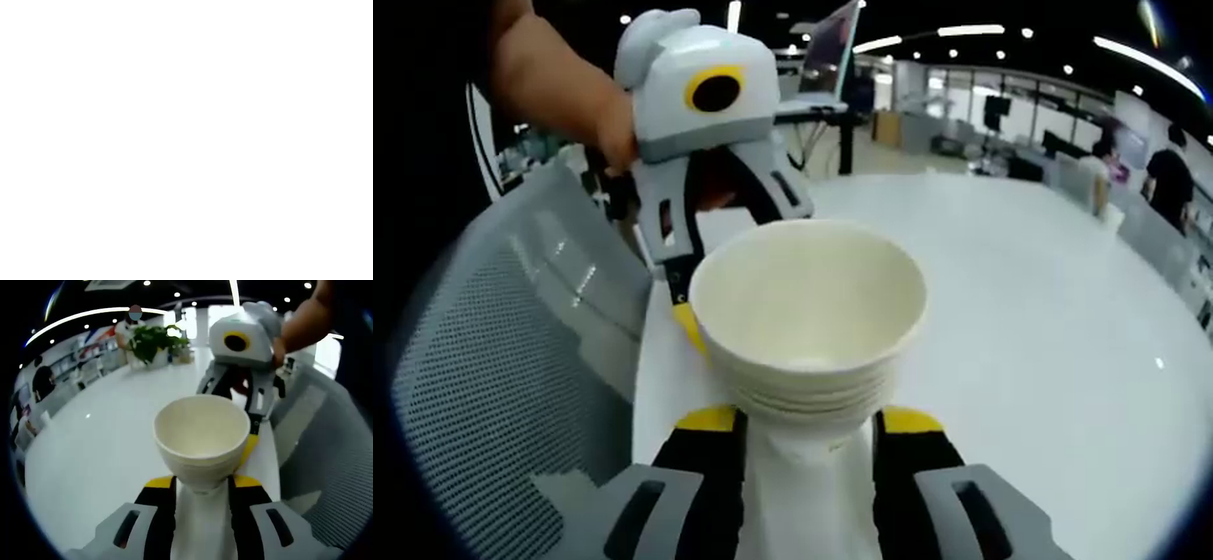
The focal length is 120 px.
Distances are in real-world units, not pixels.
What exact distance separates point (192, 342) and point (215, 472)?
5855mm

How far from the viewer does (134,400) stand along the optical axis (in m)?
0.376

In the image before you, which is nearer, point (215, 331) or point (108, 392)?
point (215, 331)

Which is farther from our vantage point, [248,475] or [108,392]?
[108,392]

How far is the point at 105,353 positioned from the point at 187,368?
4.540 meters

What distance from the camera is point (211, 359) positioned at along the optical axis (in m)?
0.863

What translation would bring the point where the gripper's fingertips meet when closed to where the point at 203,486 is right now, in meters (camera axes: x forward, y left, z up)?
(-0.027, -0.006, -0.003)

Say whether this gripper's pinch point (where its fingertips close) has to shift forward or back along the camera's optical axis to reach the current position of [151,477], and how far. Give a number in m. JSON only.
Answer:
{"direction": "forward", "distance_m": 0.046}

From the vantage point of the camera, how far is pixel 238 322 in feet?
0.309

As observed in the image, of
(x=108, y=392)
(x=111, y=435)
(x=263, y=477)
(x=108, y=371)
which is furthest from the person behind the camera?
(x=108, y=371)

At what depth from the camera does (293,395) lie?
221mm

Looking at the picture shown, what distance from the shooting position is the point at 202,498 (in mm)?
145

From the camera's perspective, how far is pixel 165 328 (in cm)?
57.8

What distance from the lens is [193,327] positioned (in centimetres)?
422.3

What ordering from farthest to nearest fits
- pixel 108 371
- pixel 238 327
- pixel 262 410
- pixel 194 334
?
pixel 194 334 → pixel 108 371 → pixel 262 410 → pixel 238 327

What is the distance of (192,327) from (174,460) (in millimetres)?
5920

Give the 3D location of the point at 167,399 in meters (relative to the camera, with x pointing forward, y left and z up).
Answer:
(0.364, 0.099, 0.073)

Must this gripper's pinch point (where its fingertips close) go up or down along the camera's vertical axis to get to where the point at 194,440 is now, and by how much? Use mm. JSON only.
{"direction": "up", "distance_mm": 32}

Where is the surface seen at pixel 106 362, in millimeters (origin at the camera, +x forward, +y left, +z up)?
(2051, 2203, 1436)

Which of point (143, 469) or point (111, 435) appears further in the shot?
point (111, 435)

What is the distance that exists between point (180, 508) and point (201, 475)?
9.7 cm

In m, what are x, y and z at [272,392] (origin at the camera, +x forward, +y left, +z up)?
(0.133, -0.091, 0.038)

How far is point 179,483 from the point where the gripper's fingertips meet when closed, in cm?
6.0

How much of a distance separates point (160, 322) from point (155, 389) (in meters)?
6.219

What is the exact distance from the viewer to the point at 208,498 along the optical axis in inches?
5.71

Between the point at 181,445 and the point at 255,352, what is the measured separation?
132mm

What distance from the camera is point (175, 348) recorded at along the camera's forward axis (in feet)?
2.217
